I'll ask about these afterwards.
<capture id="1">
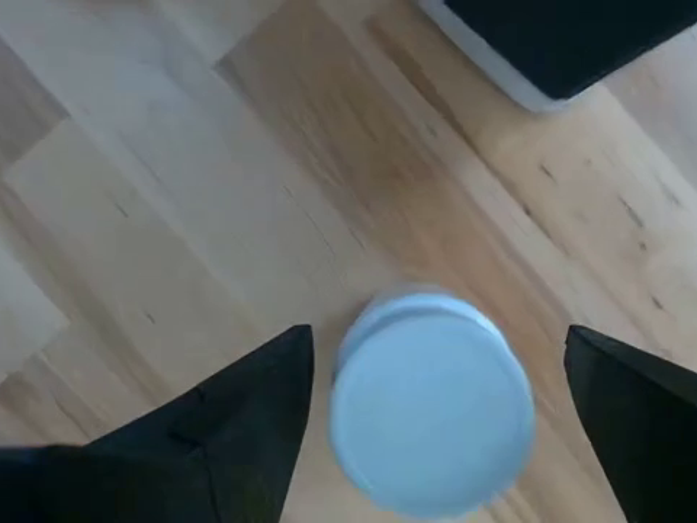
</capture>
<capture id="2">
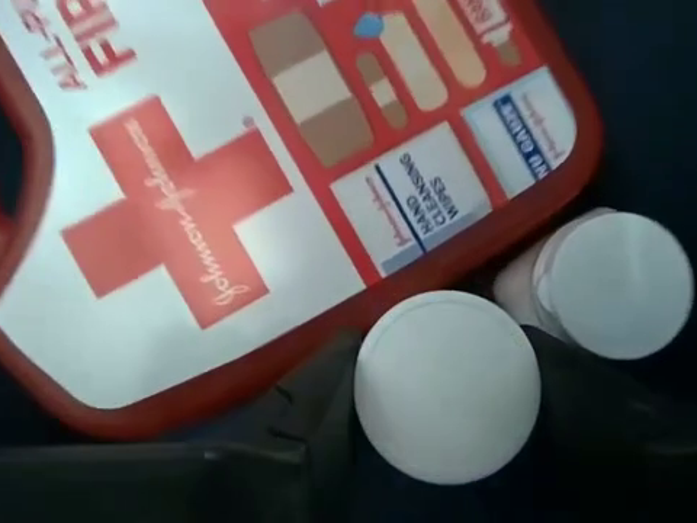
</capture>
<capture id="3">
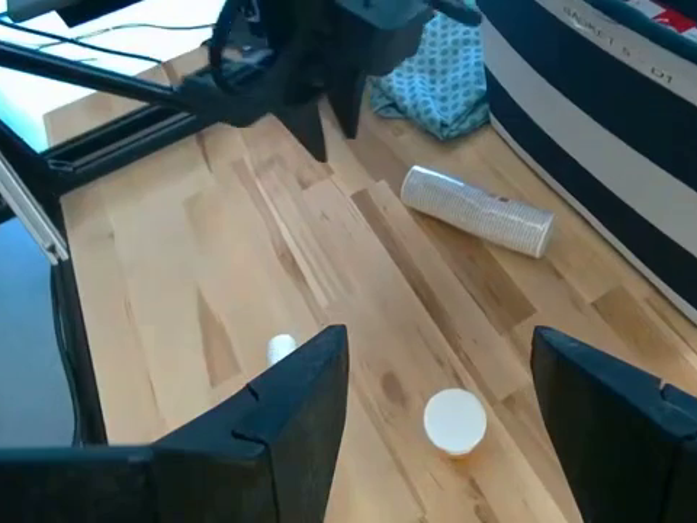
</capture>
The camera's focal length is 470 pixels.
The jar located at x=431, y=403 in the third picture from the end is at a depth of 7.9 cm.
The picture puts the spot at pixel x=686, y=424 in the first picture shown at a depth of 6.3 cm.
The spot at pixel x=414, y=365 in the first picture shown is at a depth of 8.0 cm.
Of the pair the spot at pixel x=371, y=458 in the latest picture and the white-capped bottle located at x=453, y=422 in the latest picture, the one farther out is the spot at pixel x=371, y=458 in the latest picture.
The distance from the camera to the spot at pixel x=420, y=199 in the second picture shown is 11.8 cm.
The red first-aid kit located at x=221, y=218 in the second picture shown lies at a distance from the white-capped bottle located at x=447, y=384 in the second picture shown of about 6.6 cm.
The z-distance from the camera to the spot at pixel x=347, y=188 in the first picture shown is 15.4 cm.
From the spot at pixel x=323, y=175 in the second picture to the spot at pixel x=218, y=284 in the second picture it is 3.6 cm.
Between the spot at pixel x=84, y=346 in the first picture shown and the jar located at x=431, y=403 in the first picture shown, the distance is 12.9 cm.
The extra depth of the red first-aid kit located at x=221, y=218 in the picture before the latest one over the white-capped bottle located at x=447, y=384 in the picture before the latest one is 2.5 cm.
